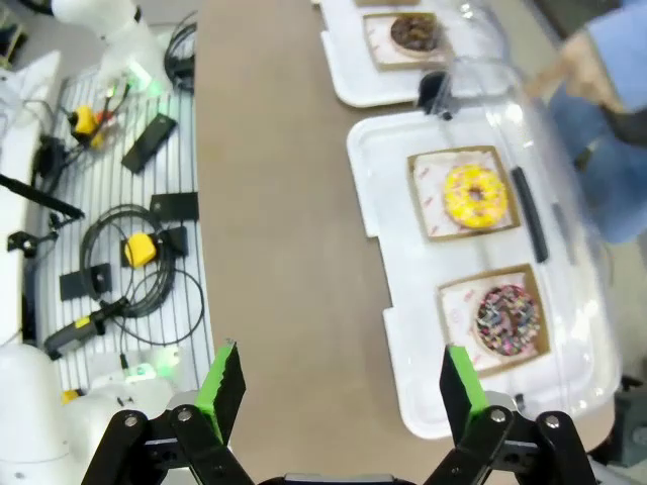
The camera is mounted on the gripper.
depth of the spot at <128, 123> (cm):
75.6
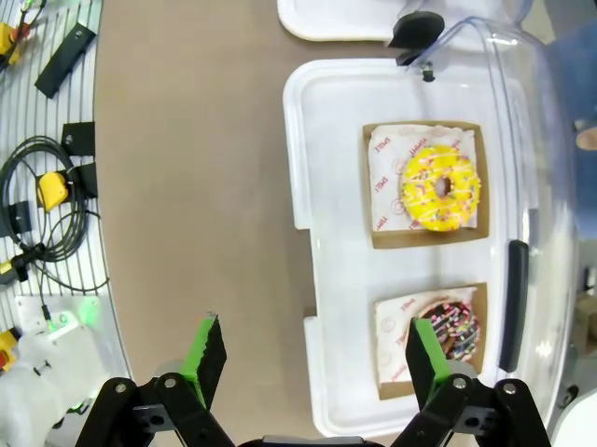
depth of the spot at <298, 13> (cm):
33.2
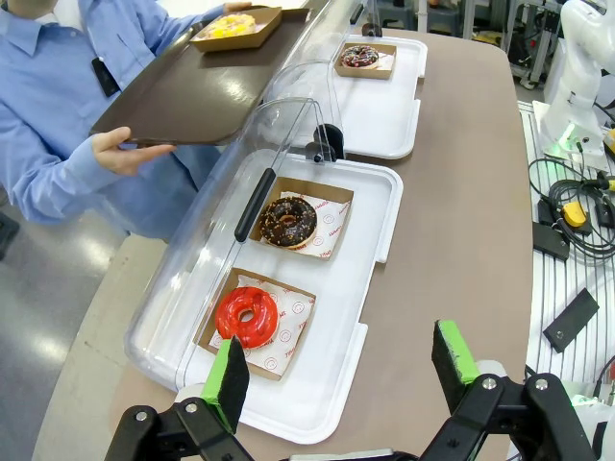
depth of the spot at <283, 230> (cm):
54.6
